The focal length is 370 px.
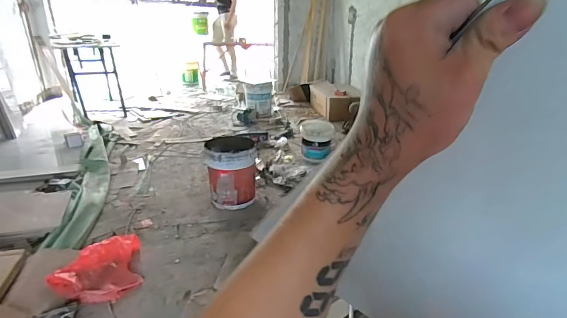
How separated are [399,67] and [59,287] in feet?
5.828

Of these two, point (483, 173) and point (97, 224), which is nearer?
point (483, 173)

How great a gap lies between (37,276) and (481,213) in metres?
1.711

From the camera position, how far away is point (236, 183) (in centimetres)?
217.4

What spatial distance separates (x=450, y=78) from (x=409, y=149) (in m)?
0.046

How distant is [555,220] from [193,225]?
184.1 cm

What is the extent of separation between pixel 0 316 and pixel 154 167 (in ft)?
4.744

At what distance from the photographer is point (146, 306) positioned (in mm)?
1514

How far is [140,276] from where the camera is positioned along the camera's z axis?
5.448 ft

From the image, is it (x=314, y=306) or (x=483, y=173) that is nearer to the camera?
(x=314, y=306)

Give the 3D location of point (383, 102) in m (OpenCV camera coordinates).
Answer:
(0.059, -0.033, 0.211)

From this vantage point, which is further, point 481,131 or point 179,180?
point 179,180

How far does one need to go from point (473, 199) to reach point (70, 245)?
184.4cm

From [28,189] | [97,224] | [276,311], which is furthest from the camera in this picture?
[28,189]

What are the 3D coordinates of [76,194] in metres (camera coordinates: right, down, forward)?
(-1.145, 0.202, 2.235)

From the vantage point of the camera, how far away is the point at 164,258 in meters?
1.786

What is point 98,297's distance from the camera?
1.553m

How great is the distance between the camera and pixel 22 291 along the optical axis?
1.533 metres

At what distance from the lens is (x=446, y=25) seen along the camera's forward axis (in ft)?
0.652

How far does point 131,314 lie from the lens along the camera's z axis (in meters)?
1.483

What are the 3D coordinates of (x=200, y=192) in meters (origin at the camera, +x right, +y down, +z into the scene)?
(-0.519, 0.218, 2.469)

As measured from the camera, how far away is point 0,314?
1380mm

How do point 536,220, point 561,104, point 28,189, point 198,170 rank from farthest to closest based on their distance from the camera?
point 198,170
point 28,189
point 536,220
point 561,104
